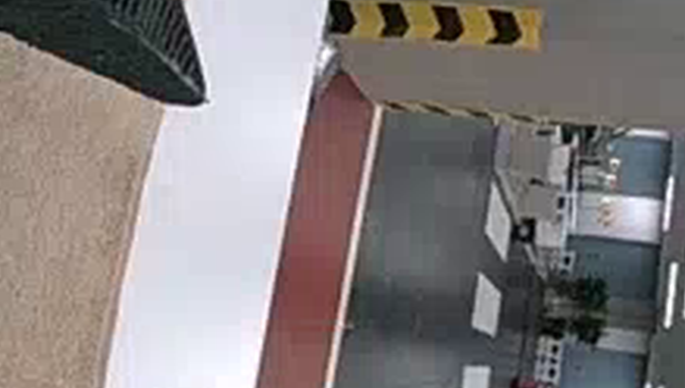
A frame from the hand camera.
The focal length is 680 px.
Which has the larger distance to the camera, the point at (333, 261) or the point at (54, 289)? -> The point at (333, 261).
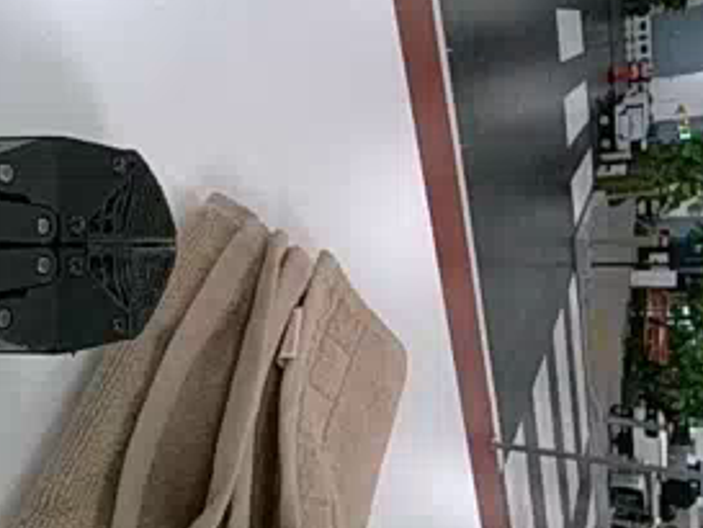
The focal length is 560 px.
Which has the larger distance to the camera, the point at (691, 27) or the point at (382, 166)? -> The point at (691, 27).
